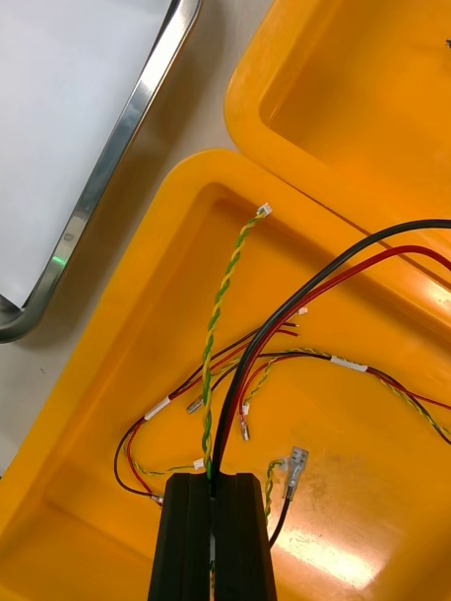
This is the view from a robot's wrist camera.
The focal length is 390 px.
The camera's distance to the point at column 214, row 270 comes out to 25.0 cm.
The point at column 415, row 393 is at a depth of 26.1 cm.
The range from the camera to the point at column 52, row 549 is 27.2 cm.
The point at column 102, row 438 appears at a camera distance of 28.2 cm.
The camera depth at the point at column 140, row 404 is 27.4 cm.
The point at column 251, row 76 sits 16.3 cm from the camera.
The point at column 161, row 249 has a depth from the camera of 18.2 cm.
